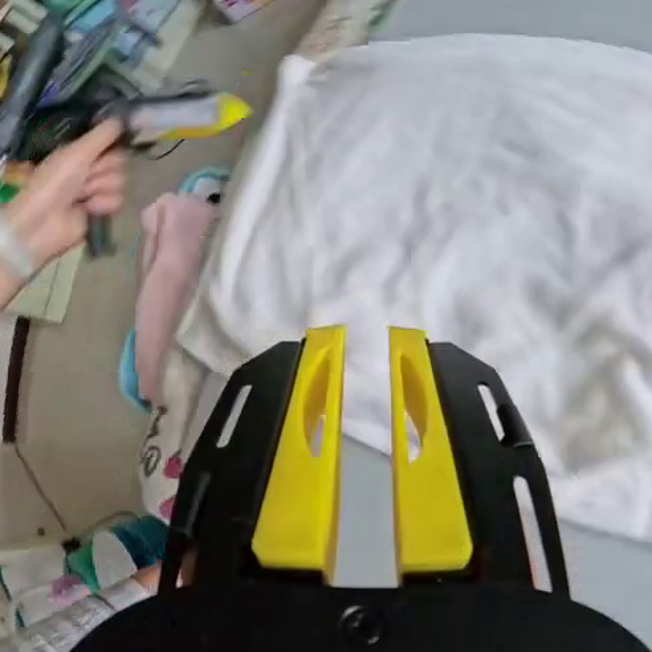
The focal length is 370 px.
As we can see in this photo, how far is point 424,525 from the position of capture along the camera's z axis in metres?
0.061

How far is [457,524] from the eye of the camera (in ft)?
0.196

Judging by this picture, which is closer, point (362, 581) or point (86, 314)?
point (362, 581)

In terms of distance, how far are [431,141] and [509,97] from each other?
2.60 inches

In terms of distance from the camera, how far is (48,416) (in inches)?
58.55

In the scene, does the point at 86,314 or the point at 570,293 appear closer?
the point at 570,293

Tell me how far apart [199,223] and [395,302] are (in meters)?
0.416

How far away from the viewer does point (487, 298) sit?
0.688ft

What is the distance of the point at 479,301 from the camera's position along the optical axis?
212 mm

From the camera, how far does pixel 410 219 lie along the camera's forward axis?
0.244m

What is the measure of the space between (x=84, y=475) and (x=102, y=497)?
161 mm

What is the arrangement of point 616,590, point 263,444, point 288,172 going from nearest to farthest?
point 263,444, point 616,590, point 288,172

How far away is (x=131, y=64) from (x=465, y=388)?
1824 mm

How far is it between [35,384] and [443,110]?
7.034ft

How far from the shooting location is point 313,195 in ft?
0.964

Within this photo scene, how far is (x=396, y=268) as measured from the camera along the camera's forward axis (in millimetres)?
243

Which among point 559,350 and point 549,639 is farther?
point 559,350

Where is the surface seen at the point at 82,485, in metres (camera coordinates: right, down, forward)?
(-1.007, 0.630, 1.272)

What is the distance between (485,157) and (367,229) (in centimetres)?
9.6

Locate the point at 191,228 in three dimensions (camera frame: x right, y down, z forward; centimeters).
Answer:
(-20.7, -14.9, 54.8)

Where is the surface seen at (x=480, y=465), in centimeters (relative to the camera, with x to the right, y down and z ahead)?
(3.2, 2.9, 7.0)

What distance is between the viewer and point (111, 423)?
1.193 metres

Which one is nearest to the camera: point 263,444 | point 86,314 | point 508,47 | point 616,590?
point 263,444
